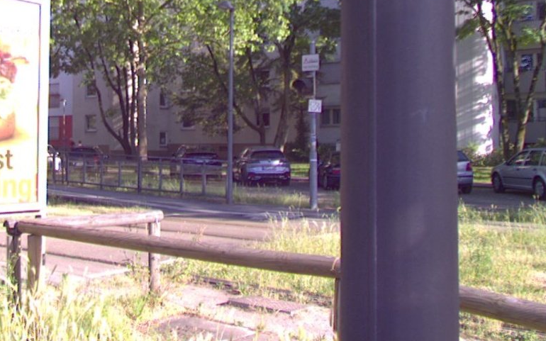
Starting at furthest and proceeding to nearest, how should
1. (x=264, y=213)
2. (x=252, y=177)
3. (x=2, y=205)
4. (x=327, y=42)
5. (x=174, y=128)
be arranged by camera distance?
(x=174, y=128) > (x=327, y=42) > (x=252, y=177) > (x=264, y=213) > (x=2, y=205)

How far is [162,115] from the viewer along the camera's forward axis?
172 feet

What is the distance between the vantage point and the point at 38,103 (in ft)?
19.5

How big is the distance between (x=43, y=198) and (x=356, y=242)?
15.2 ft

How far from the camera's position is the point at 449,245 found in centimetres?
1017

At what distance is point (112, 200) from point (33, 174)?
1085 centimetres

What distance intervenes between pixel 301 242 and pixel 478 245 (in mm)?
2454

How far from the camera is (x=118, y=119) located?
50.1 m

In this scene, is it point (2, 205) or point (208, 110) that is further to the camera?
point (208, 110)

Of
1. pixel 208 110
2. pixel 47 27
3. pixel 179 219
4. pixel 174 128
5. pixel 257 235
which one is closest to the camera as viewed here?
pixel 47 27

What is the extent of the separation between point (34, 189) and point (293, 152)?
1590 inches

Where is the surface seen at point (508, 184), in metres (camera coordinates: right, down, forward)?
(7.01, 0.38, 23.47)

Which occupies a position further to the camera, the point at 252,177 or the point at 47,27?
the point at 252,177

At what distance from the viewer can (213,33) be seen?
3359cm

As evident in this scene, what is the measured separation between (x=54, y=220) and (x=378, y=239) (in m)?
6.59

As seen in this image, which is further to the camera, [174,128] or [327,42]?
[174,128]

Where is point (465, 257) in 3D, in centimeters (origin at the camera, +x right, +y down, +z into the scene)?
(210, 93, 856)

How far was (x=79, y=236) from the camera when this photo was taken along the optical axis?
1059cm

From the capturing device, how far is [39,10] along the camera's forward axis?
19.6 ft

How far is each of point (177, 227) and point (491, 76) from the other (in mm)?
31465

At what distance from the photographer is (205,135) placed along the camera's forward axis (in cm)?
5176

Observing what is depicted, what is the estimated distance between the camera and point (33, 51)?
19.3 feet

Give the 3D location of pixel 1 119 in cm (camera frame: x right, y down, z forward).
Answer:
(-224, -41, 558)
